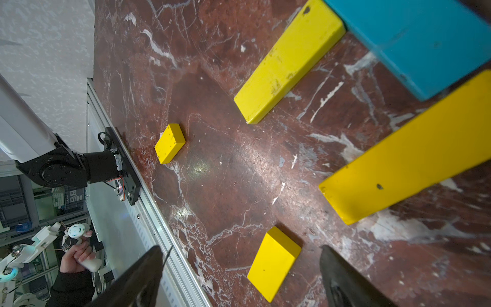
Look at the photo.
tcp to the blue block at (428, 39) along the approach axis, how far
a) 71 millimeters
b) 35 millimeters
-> b)
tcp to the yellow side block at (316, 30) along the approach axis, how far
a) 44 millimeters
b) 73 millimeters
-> b)
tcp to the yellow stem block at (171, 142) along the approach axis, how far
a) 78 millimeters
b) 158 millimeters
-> b)
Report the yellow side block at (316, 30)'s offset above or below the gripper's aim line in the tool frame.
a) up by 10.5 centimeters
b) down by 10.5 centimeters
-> a)
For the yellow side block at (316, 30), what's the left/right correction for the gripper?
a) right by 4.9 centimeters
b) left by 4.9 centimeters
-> a)
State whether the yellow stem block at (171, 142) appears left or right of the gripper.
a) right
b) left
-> b)
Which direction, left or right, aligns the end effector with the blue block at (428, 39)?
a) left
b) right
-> b)
